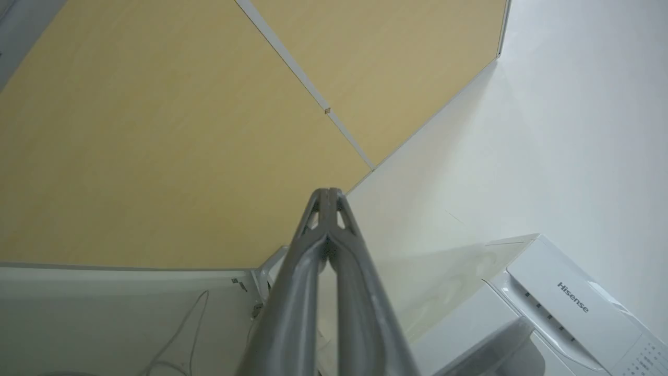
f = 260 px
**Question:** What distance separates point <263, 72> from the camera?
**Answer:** about 51.0 centimeters

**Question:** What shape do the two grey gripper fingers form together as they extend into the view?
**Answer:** They form a narrow, pointed triangle that tapers to a tip.

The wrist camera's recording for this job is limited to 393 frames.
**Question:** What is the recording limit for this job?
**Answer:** The recording is limited to 393 frames.

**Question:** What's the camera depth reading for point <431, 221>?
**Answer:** about 100.2 centimeters

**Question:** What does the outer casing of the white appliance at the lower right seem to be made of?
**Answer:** It seems to be made of smooth white plastic or painted metal.

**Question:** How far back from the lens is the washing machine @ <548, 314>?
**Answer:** about 39.8 centimeters

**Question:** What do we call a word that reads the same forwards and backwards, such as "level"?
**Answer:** A palindrome

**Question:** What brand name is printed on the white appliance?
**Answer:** Hisense

